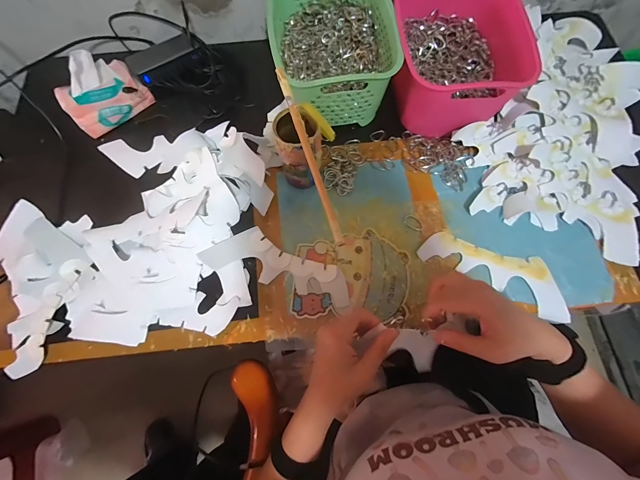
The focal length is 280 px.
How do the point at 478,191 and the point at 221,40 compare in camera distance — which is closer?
the point at 478,191

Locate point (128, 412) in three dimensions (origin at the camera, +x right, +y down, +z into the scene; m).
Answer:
(-0.680, 0.612, 1.008)

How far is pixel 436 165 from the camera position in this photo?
0.493 meters

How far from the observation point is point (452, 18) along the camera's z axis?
0.560 meters

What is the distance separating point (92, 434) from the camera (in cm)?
100.4

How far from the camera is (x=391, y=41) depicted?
44.8 centimetres

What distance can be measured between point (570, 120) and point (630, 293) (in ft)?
0.937

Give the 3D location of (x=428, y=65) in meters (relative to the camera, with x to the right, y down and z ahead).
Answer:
(0.207, -0.331, 0.539)

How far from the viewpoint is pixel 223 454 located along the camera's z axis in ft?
2.966

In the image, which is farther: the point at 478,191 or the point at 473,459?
the point at 478,191

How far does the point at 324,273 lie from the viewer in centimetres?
43.5

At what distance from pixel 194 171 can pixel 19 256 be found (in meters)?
0.301

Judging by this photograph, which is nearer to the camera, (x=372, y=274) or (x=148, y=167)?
(x=372, y=274)

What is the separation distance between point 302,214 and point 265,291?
5.43 inches

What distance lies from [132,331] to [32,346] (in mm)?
141

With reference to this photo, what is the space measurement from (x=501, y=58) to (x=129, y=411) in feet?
4.752

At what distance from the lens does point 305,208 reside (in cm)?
47.3

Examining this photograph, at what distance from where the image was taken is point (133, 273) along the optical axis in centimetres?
41.7

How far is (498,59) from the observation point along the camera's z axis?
0.493 m

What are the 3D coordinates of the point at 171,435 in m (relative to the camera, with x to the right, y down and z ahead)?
(-0.498, 0.658, 0.956)

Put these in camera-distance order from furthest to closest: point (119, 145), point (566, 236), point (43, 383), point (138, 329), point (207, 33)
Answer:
point (43, 383) → point (207, 33) → point (119, 145) → point (566, 236) → point (138, 329)

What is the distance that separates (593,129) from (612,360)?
112.3 centimetres

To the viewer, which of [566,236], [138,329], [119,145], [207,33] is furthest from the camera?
[207,33]
